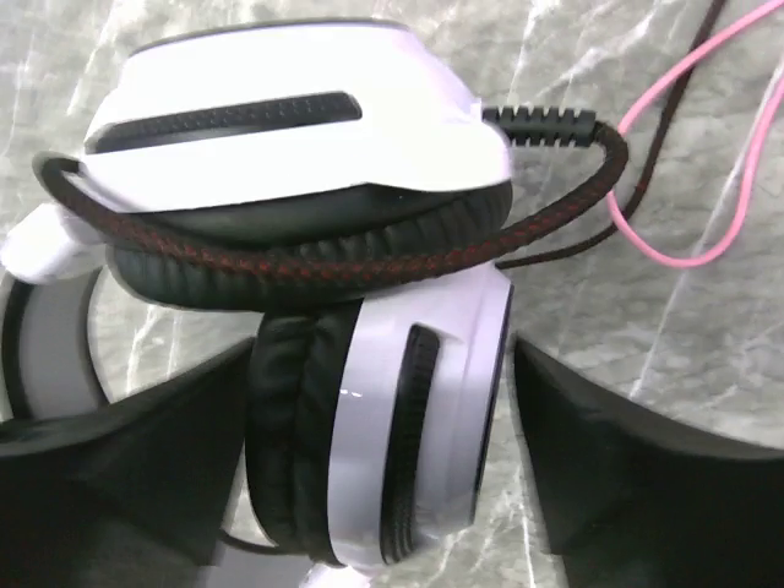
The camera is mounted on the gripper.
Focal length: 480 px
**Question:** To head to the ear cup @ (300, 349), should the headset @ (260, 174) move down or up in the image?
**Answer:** down

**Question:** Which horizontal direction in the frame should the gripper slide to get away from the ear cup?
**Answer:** right

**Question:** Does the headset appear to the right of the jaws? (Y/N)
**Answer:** N

